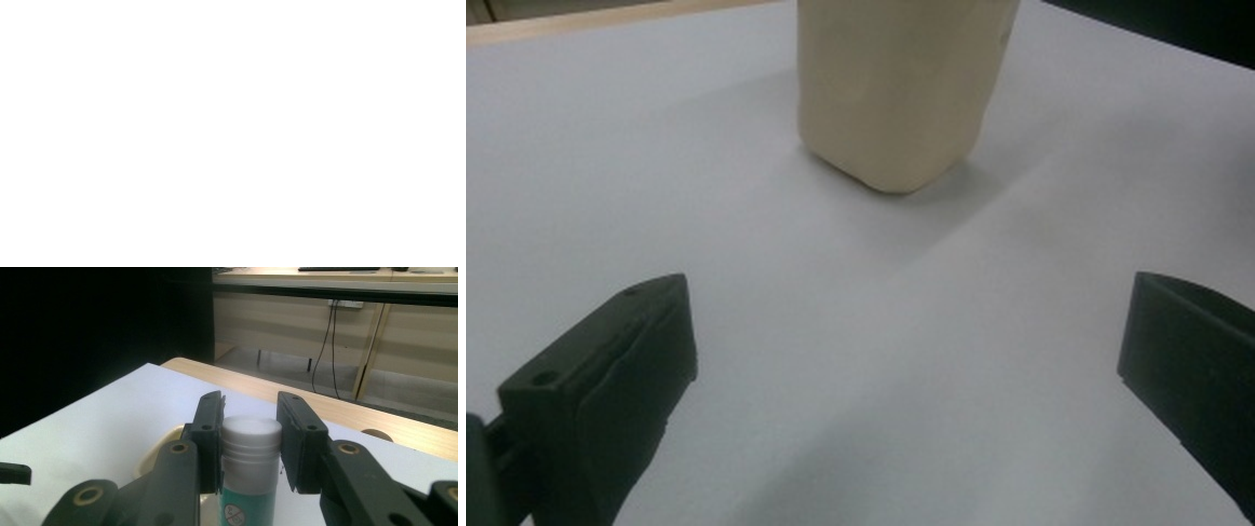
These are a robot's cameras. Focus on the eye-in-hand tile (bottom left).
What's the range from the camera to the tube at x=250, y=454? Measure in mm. 87 mm
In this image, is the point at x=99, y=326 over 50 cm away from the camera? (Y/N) Y
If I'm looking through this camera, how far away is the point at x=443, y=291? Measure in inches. 30.6 in
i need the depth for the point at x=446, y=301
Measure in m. 0.774 m
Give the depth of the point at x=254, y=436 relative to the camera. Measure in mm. 87 mm
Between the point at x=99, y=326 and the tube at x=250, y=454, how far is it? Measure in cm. 117.7 cm
